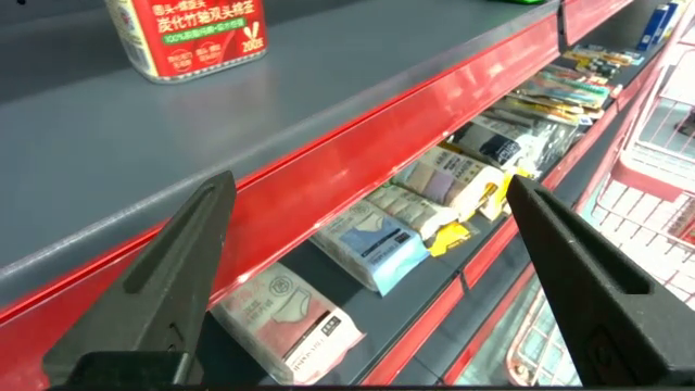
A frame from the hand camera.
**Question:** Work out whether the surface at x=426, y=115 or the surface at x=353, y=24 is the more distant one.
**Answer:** the surface at x=353, y=24

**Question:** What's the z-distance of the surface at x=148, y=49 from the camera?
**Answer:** approx. 205 millimetres

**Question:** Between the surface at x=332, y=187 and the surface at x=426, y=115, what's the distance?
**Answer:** approx. 88 millimetres

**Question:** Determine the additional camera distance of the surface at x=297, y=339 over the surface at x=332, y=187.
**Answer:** approx. 320 millimetres

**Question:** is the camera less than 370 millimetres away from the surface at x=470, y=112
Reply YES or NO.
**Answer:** YES

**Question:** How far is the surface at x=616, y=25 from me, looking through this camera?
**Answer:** approx. 1409 millimetres

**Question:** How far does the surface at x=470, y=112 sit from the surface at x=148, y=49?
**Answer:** approx. 216 millimetres

